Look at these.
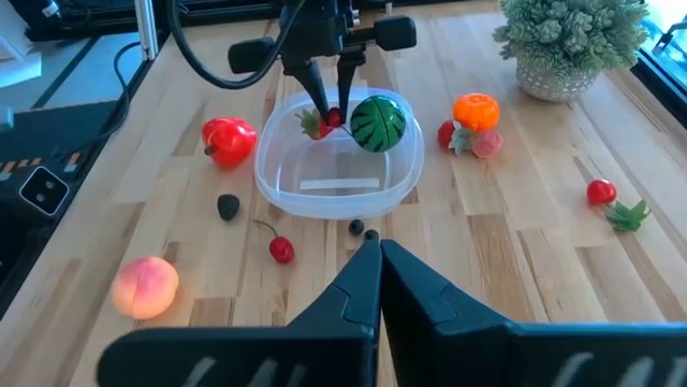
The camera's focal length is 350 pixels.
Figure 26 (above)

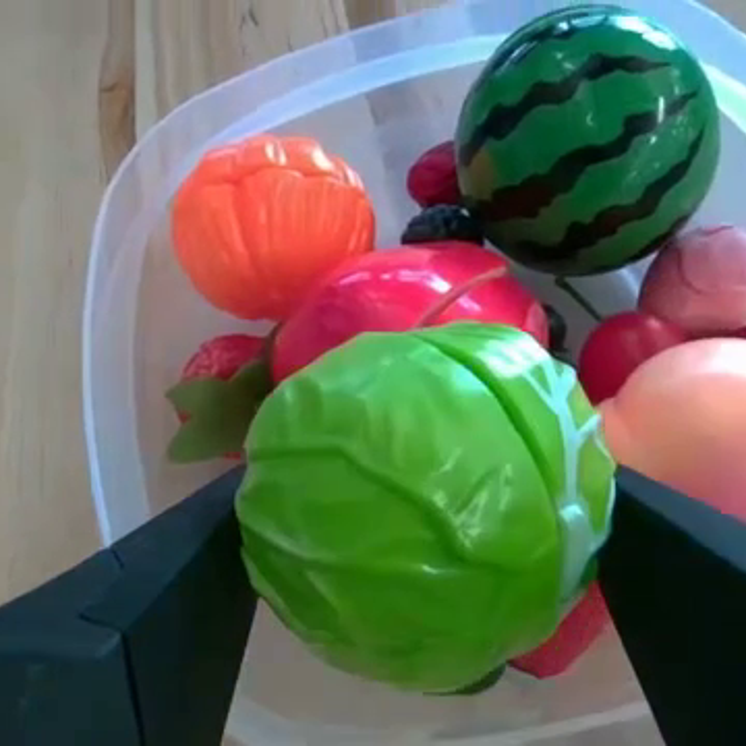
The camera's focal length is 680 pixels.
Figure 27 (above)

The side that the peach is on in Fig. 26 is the left.
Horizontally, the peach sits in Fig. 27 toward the right.
